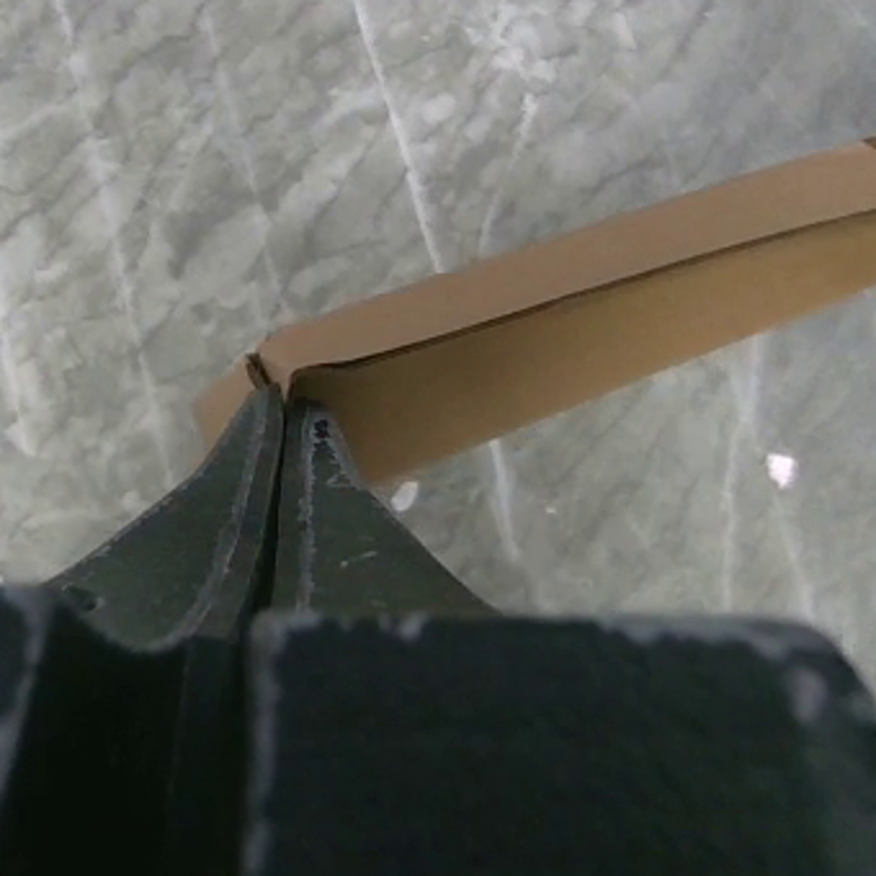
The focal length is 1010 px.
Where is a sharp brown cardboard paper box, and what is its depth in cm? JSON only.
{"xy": [454, 359], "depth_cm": 16.1}
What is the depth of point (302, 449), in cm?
11.8
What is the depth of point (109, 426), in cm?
22.9
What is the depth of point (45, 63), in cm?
23.6
